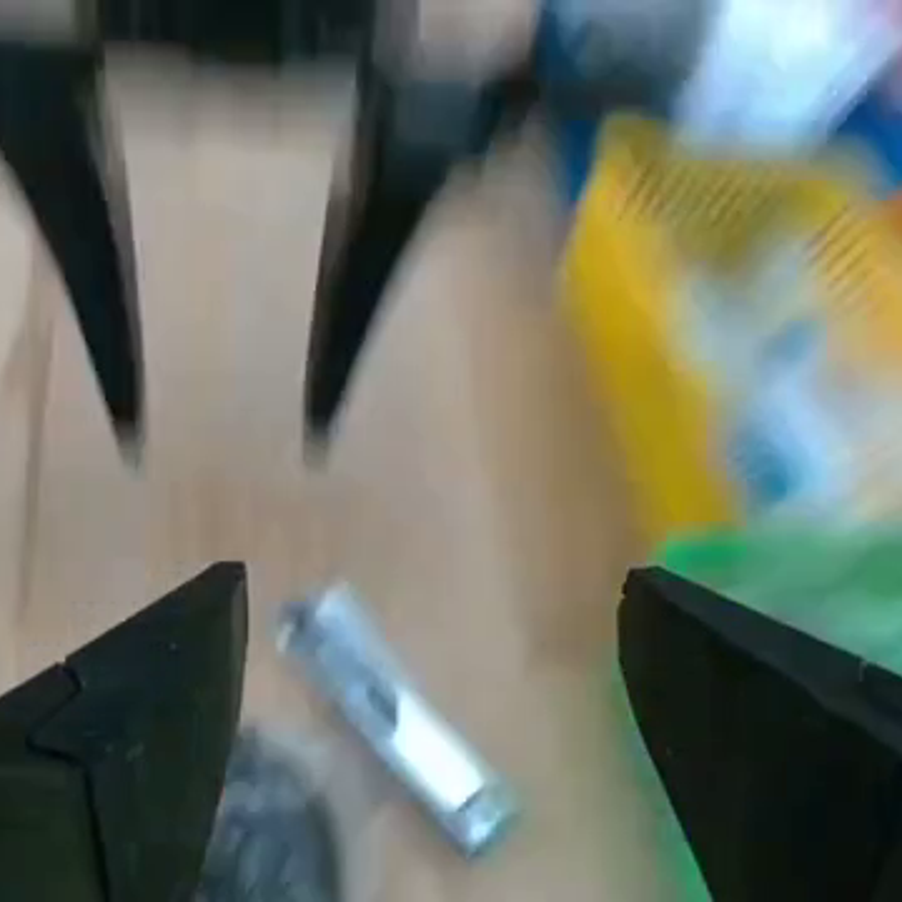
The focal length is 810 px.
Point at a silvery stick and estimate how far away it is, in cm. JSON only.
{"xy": [394, 715], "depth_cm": 21.6}
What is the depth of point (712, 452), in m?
0.215
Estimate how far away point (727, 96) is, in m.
0.325
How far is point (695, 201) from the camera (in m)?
0.305
